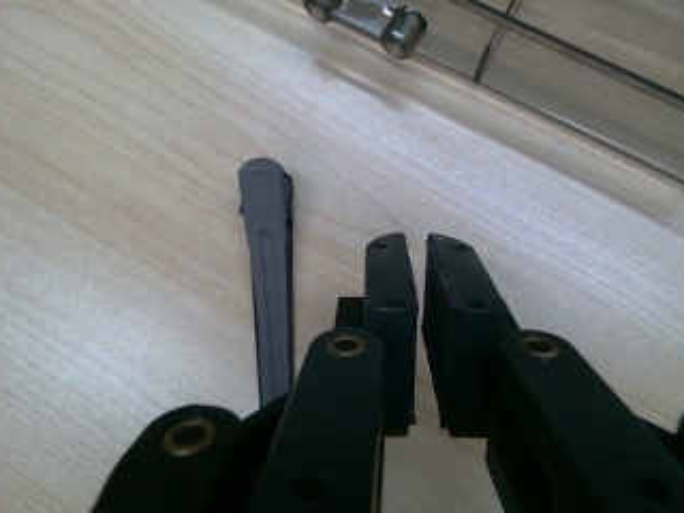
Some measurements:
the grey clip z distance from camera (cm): 13
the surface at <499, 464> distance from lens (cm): 7
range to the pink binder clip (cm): not in the image
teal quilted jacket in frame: no
